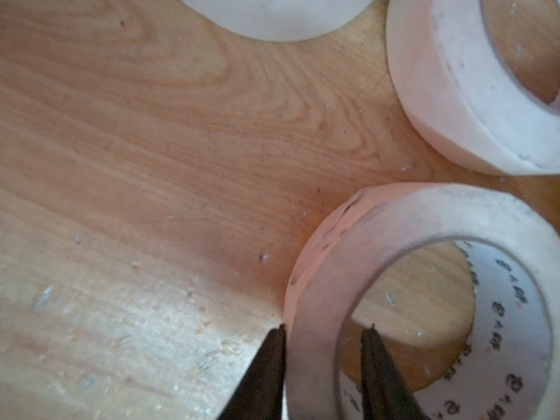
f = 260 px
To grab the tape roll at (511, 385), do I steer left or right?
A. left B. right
B. right
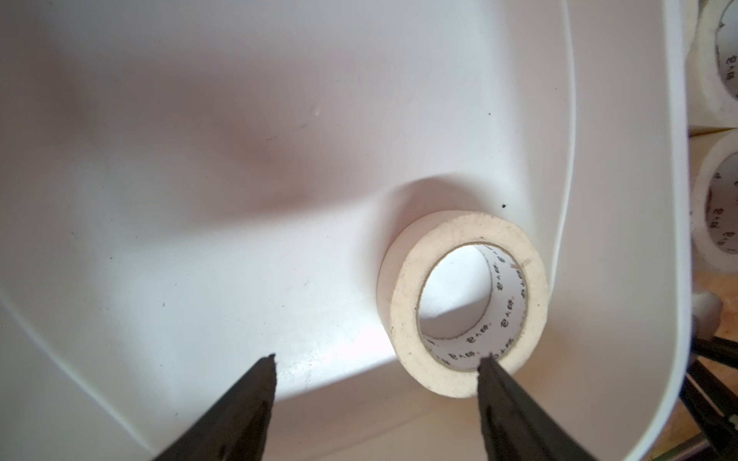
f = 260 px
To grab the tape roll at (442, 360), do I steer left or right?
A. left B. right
B. right
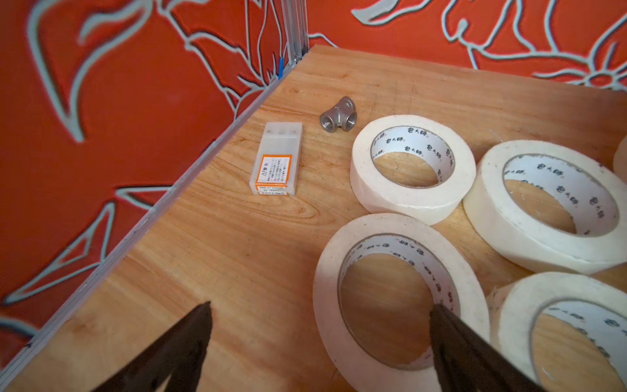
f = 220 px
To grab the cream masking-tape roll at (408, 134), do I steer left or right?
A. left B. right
B. right
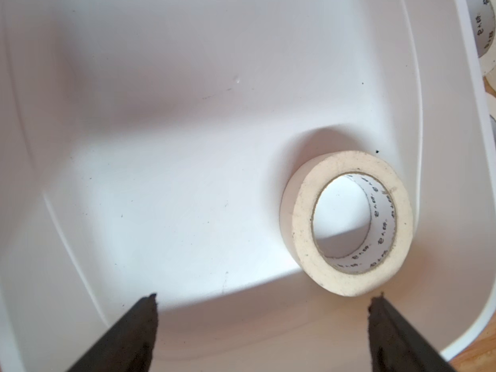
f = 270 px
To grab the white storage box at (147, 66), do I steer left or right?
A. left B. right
A. left
